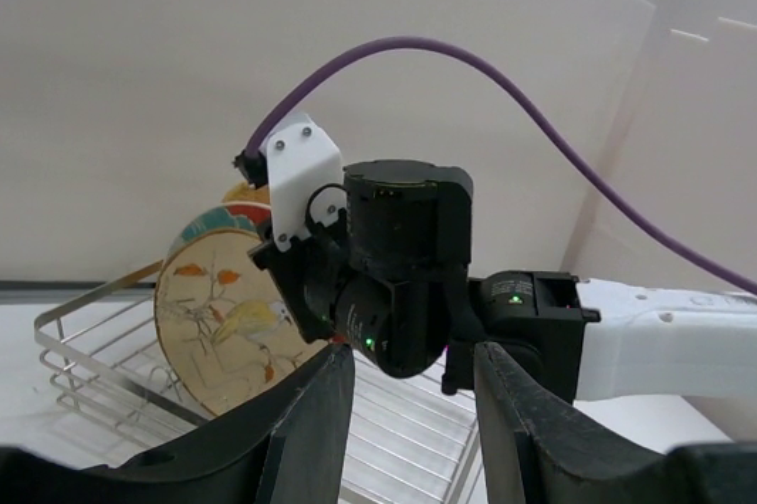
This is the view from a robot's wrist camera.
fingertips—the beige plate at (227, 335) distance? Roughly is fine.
I estimate 43 centimetres.

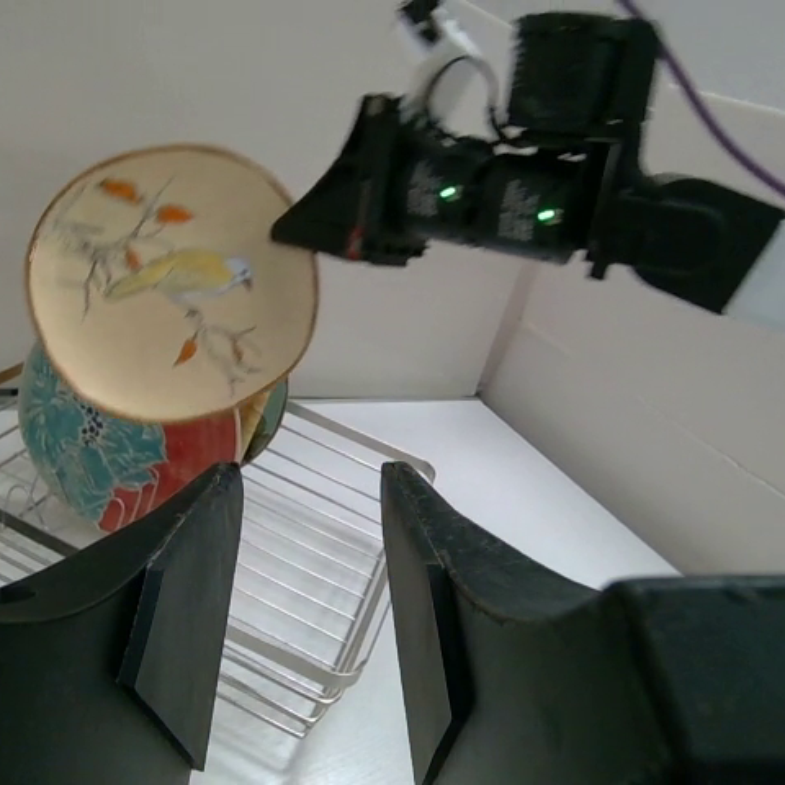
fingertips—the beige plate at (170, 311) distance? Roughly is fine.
I estimate 32 centimetres.

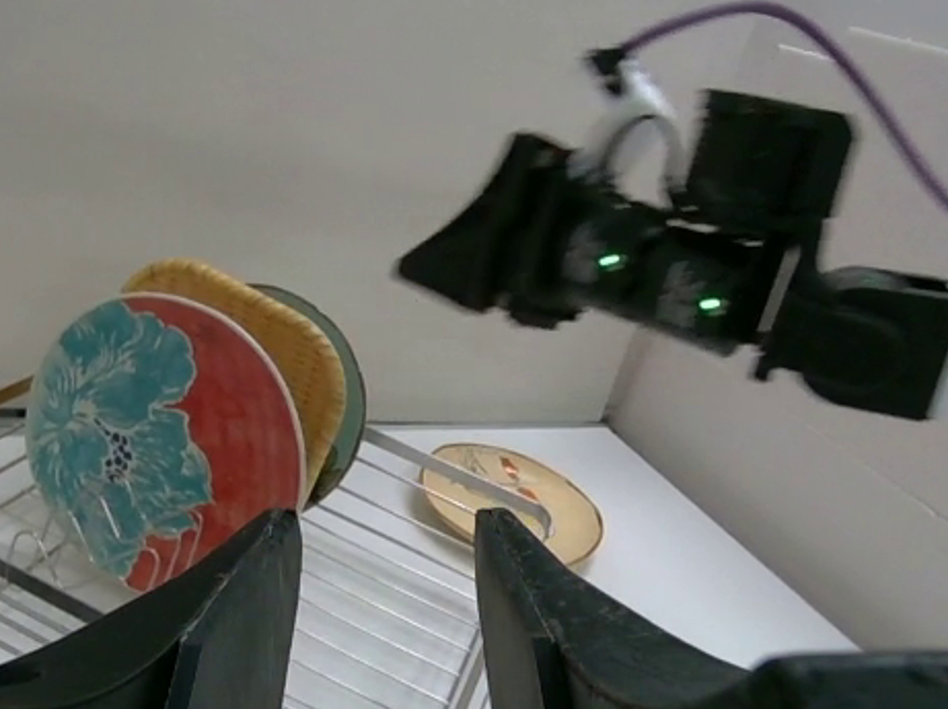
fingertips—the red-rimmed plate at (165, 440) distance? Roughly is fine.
I estimate 44 centimetres.

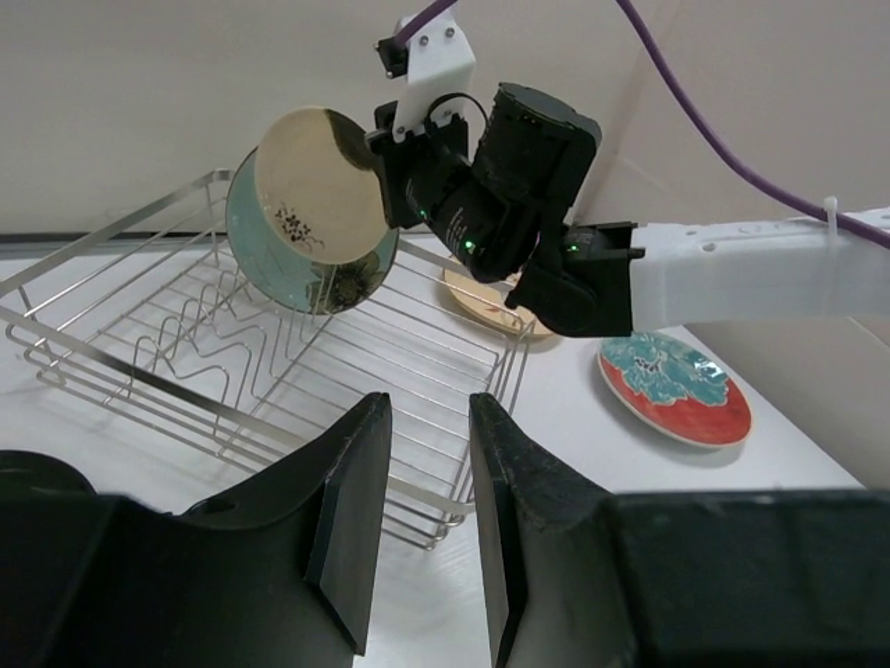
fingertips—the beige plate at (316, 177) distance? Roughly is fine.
I estimate 44 centimetres.

